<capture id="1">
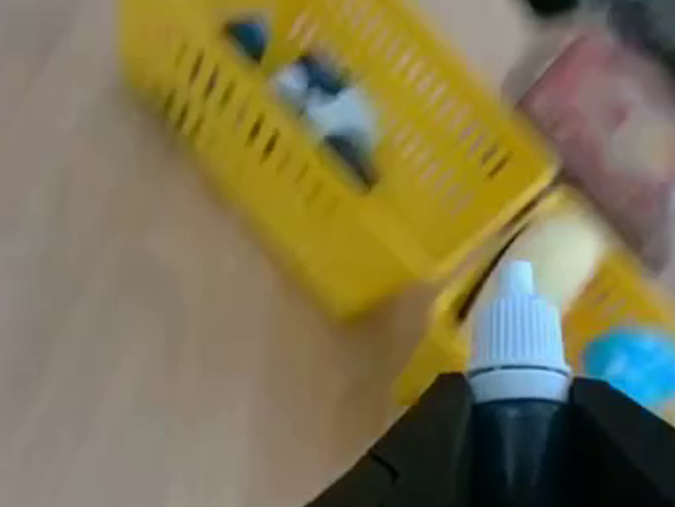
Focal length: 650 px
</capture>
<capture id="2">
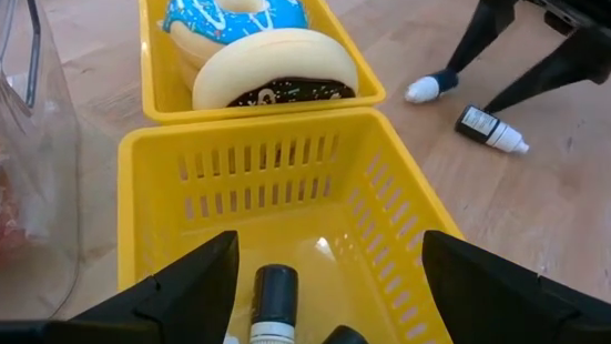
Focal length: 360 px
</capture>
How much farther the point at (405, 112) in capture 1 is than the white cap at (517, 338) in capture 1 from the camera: 0.198 m.
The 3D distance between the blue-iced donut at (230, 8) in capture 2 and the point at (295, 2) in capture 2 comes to 0.039 m.
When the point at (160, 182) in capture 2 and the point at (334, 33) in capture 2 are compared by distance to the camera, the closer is the point at (160, 182) in capture 2.
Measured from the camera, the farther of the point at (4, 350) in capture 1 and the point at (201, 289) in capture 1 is the point at (201, 289) in capture 1.
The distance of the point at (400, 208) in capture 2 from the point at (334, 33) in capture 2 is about 0.116 m.
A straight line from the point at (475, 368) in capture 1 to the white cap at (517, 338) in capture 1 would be 0.008 m long.
